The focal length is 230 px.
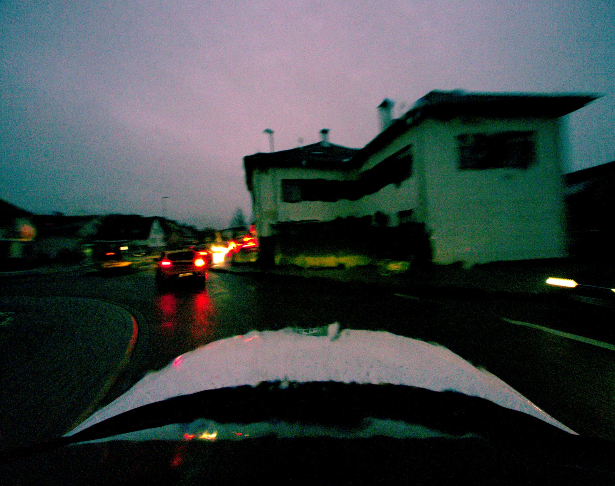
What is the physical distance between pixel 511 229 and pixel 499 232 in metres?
0.63

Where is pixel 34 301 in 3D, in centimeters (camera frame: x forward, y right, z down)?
(702, -845, 179)

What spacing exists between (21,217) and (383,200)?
43600 mm

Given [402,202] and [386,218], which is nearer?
[402,202]

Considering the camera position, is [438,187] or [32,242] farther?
[32,242]

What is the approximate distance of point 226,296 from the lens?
7.09 meters

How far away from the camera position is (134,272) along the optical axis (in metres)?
15.9

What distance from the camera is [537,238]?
11.4 meters

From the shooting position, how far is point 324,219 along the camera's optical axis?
717 inches

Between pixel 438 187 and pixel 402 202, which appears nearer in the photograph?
pixel 438 187

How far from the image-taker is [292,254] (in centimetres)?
1366

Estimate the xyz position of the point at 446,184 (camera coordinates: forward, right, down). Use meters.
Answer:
(11.18, 6.52, -2.76)

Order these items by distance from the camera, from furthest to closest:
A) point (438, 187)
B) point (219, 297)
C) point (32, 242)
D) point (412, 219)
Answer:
point (32, 242)
point (412, 219)
point (438, 187)
point (219, 297)

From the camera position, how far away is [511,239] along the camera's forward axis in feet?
37.0

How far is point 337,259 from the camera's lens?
1204 cm

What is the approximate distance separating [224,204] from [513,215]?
32838 millimetres

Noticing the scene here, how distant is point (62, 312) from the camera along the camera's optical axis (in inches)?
219

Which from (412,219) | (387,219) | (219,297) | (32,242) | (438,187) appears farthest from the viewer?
(32,242)

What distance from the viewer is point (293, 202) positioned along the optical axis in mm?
17678

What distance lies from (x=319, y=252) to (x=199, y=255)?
5812mm

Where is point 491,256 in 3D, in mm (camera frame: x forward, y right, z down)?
(11239, 8778, 737)

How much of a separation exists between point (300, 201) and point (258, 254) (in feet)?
16.9

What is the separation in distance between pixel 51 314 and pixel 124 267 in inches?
487
